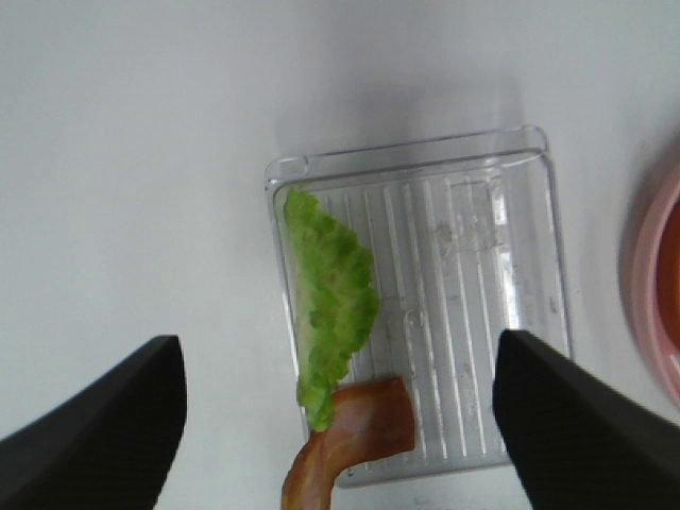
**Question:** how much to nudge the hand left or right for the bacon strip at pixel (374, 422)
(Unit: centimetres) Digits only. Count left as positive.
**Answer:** -2.2

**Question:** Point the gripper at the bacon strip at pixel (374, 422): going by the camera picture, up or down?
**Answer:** down

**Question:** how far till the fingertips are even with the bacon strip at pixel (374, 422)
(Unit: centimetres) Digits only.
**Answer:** 13.5

